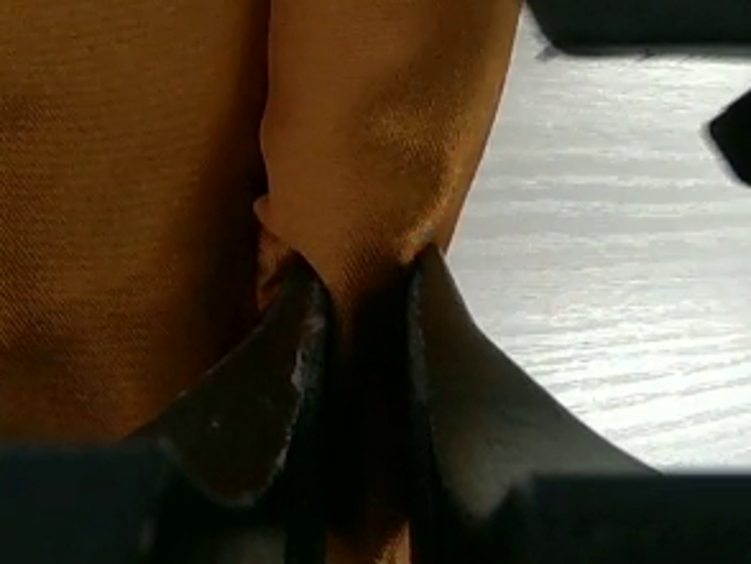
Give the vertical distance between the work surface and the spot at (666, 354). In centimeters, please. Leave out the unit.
0
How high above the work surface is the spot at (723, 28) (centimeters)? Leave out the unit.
8
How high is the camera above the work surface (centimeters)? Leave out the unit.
14
